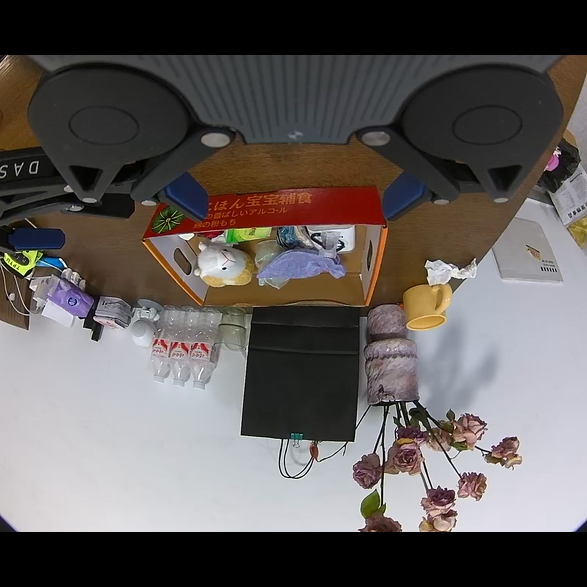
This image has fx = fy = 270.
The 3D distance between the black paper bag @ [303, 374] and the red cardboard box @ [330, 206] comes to 39.8 cm.
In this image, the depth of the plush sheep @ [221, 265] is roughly 39.6 cm.
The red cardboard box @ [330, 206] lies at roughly 32.1 cm from the camera.
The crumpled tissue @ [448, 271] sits 48.2 cm from the camera.
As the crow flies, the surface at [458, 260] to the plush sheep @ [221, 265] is 43.9 cm.
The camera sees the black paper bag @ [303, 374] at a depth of 58.9 cm.
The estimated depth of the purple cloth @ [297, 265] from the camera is 41.5 cm.
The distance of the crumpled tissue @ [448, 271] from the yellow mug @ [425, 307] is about 9.4 cm.
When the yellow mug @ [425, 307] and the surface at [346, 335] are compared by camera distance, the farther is the surface at [346, 335].
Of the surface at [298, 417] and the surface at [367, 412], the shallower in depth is the surface at [298, 417].
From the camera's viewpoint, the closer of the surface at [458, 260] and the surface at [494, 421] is the surface at [458, 260].
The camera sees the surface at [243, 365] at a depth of 71.7 cm.
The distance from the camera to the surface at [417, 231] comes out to 40.8 cm.
